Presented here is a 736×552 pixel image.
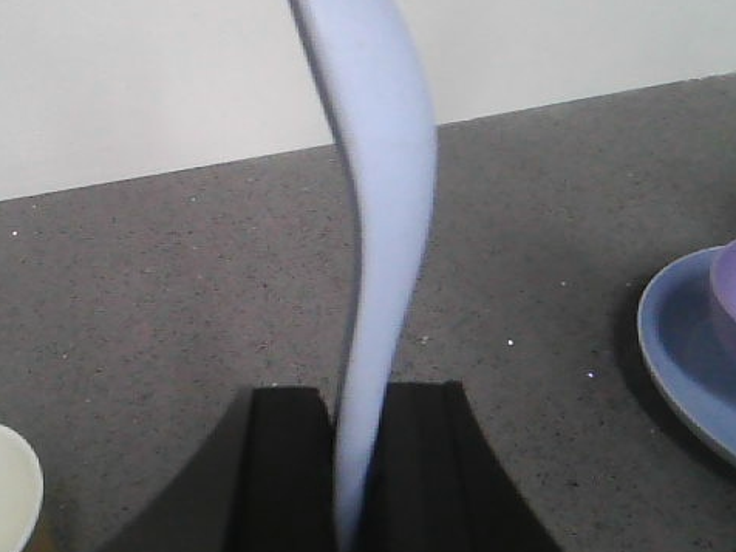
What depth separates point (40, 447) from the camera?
17.99 inches

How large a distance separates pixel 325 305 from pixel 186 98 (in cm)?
23.6

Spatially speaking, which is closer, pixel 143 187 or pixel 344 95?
pixel 344 95

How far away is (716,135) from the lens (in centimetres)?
73.9

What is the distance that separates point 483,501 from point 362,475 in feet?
0.051

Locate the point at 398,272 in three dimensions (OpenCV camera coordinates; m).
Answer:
(0.004, 0.000, 0.095)

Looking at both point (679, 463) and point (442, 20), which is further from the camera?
point (442, 20)

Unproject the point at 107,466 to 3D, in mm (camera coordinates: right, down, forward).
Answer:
(-151, 110, 447)

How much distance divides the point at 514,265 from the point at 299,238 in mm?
171

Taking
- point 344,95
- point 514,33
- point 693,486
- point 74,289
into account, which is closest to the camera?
point 344,95

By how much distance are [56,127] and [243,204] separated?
16.6cm

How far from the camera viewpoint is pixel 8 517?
0.307 meters

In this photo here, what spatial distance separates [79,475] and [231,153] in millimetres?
344

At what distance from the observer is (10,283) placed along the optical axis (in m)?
0.568

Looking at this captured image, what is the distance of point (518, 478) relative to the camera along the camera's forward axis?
1.453 ft

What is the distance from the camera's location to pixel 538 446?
46.0cm

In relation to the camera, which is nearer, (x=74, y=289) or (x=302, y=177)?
(x=74, y=289)

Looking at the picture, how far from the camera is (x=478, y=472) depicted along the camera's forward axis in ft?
0.306

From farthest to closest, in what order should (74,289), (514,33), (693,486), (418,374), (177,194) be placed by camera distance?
(514,33)
(177,194)
(74,289)
(418,374)
(693,486)

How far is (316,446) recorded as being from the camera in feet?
0.327

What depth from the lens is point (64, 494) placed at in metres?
0.432

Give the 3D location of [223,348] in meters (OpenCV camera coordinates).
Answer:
(-0.098, 0.050, 0.519)

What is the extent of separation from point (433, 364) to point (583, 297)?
13.0cm
